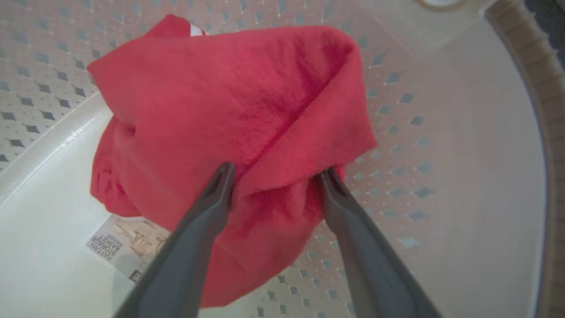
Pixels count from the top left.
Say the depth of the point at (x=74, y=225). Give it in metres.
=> That's 0.147 metres.
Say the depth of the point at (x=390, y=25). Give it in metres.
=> That's 0.096 metres.
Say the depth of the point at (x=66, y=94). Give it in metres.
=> That's 0.136 metres.
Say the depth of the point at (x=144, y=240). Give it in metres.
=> That's 0.158 metres.
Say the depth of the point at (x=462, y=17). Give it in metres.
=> That's 0.079 metres.
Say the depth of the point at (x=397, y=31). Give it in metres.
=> That's 0.096 metres.
